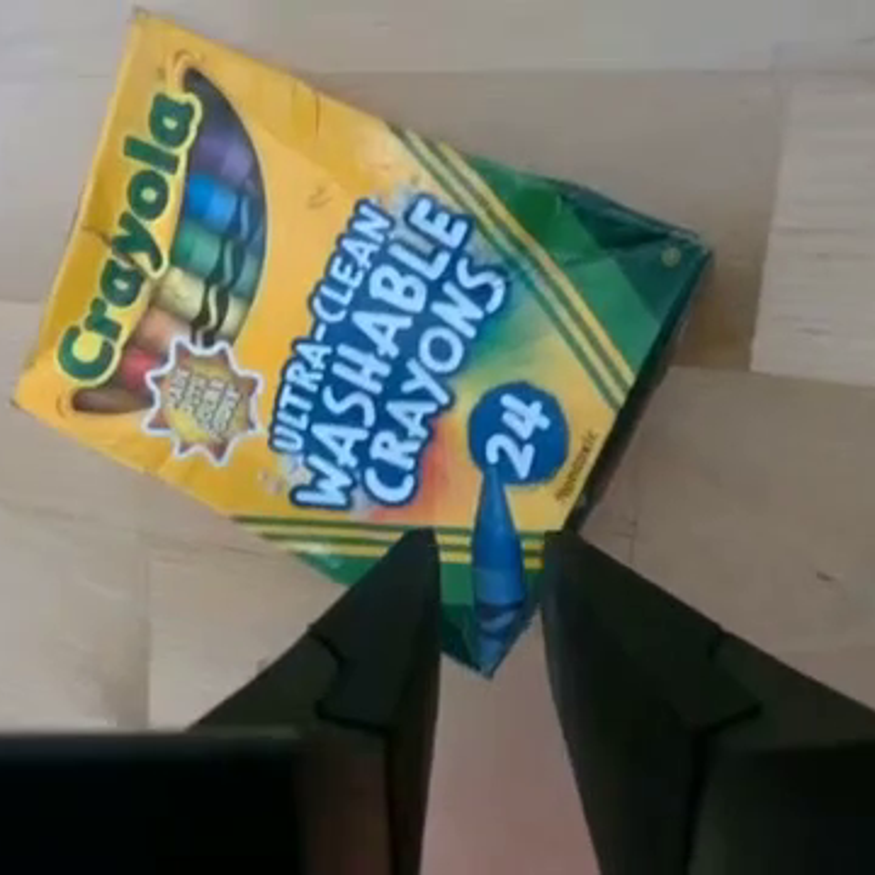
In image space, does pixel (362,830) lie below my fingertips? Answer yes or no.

Yes

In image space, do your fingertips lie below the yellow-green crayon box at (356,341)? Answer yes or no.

Yes

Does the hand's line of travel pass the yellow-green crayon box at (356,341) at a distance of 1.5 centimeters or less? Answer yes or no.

No

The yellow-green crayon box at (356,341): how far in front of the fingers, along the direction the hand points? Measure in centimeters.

1.4 centimeters

